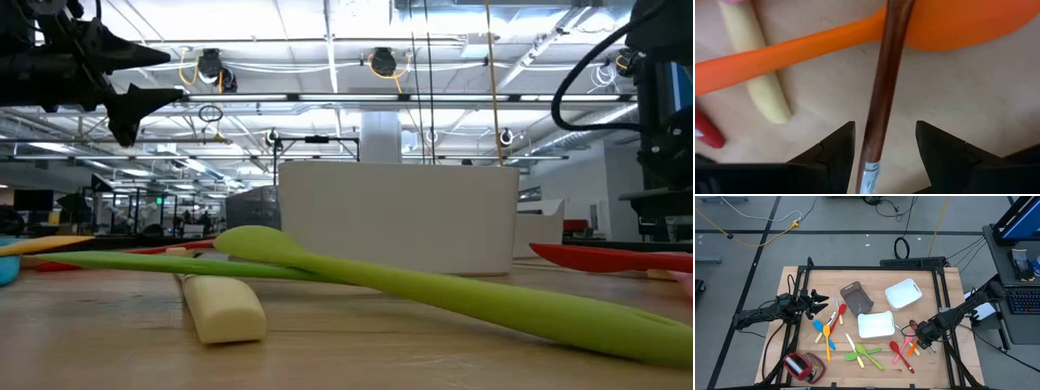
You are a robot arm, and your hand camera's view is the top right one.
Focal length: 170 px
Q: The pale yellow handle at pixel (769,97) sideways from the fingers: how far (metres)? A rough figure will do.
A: Left by 0.07 m.
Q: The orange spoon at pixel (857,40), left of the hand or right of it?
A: Left.
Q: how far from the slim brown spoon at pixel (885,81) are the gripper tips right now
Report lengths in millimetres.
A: 42 mm.
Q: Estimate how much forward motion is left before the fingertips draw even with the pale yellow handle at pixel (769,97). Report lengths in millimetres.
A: 6 mm.
